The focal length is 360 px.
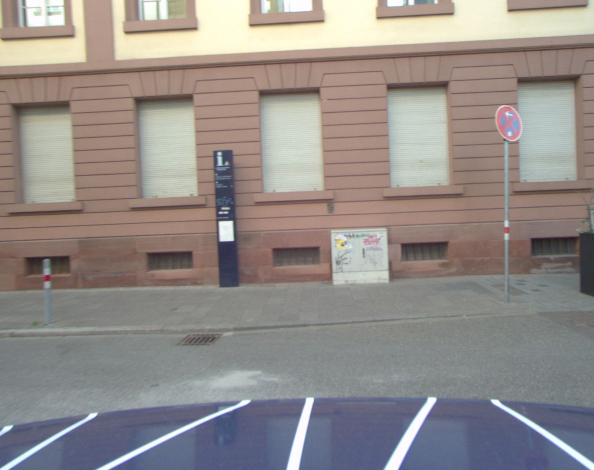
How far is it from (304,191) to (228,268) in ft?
7.45

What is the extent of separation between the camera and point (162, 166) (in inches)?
312

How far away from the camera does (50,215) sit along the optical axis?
25.8 feet

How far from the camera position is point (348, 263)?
7169 millimetres

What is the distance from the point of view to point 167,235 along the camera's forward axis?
7.84 m

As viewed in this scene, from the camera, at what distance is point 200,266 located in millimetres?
7771

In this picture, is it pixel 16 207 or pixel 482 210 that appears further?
pixel 16 207

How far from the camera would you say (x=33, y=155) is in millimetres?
8131

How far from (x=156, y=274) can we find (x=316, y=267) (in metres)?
3.46

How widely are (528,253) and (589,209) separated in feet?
5.10

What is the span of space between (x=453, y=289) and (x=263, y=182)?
4455 millimetres

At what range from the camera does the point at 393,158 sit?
25.0 feet

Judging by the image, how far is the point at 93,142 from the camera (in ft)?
25.5

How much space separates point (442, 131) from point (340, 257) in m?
3.48

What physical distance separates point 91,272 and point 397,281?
6507mm

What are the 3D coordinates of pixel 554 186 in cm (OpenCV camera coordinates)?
(546, -103, 737)

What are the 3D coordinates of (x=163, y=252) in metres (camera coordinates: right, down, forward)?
(-2.78, 0.36, 7.76)

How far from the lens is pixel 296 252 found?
7.58m

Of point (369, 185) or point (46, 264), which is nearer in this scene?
point (369, 185)

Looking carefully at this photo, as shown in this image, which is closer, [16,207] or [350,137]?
[350,137]

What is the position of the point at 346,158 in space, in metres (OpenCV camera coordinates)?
(1.05, -1.61, 7.45)
